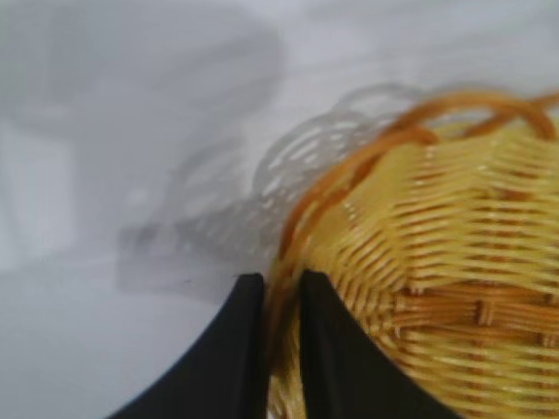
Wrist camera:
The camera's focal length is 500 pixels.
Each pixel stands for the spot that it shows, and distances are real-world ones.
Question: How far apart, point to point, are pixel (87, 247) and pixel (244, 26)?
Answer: About 8.8 cm

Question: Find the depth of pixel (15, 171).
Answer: About 16.2 cm

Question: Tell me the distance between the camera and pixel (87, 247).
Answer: About 16.7 cm

